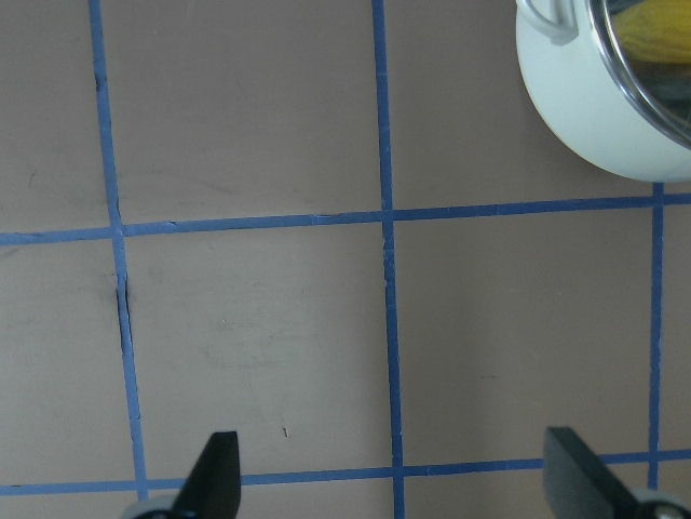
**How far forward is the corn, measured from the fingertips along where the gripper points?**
about 20.0 cm

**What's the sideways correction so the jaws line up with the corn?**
19.7 cm to the right

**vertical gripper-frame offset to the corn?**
19.6 cm up

